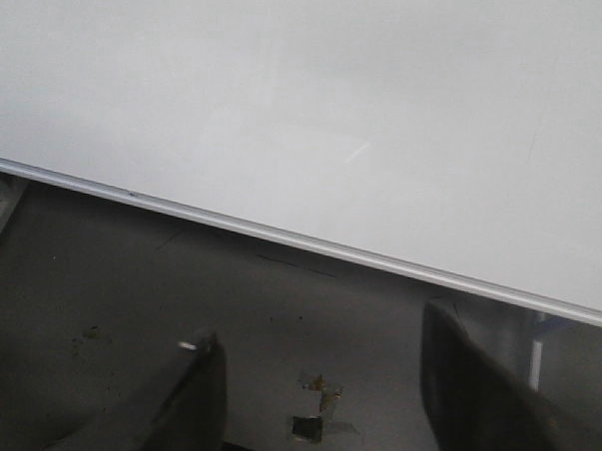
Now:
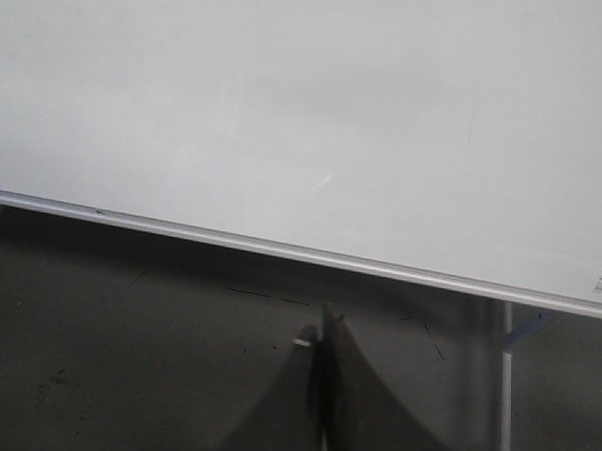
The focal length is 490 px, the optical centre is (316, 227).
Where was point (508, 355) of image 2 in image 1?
[539, 344]
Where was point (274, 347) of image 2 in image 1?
[300, 318]
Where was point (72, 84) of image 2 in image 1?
[107, 64]
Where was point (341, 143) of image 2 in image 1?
[391, 142]
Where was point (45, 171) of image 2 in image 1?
[79, 150]
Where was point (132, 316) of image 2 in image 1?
[162, 278]
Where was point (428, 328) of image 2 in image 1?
[457, 309]
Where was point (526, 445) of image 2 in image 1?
hidden
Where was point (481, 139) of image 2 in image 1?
[548, 148]
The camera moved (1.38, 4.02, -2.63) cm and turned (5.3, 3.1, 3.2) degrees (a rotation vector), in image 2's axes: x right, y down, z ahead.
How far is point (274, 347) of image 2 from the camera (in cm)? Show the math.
Match in image 1: (300, 318)
Lens distortion: small
With the camera's turn undone = (300, 318) rotated by (-5.3, -3.1, -3.2) degrees = (279, 368)
Parallax in y = 368 - 347 = 21 px
Pixels from centre = 368 - 227 = 141 px
Depth = (focal length · move down - pixels from centre · move ahead) / parallax = (490 · 4.02 - 141 · (-2.63)) / 21 = (1969.8 - (-370.83)) / 21 = 2340.63 / 21 = 111.5 cm
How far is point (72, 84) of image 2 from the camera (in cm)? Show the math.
Match in image 1: (107, 64)
Lens distortion: small
With the camera's turn undone = (107, 64) rotated by (-5.3, -3.1, -3.2) degrees = (73, 122)
Parallax in y = 122 - 84 = 38 px
Pixels from centre = 122 - 227 = -105 px
Depth = (focal length · move down - pixels from centre · move ahead) / parallax = (490 · 4.02 - (-105) · (-2.63)) / 38 = (1969.8 - 276.15) / 38 = 1693.65 / 38 = 44.6 cm
